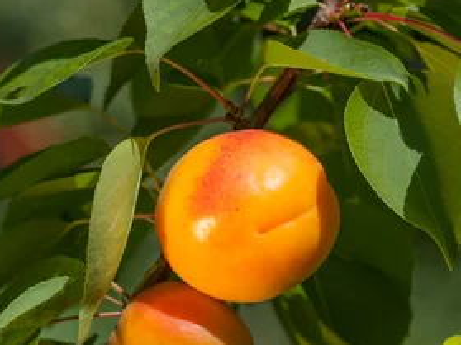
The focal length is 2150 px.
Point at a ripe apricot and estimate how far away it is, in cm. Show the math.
Pixel: (247, 215)
Opposite edges: (159, 236), (334, 195)
Apparent size = √((334 − 159)² + (236 − 195)²) = 180 px
Physical size ≈ 4.7 cm
Depth = focal length × physical size / apparent size = 2150 × 4.7 / 180 = 56.1 cm
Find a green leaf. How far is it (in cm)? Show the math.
Pixel: (109, 225)
Opposite edges: (81, 344), (131, 139)
Apparent size = √((131 − 81)² + (344 − 139)²) = 211 px
Physical size ≈ 5.3 cm
Depth = focal length × physical size / apparent size = 2150 × 5.3 / 211 = 54.0 cm
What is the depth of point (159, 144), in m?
0.66
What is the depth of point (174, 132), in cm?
65.6
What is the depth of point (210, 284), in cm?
56.4
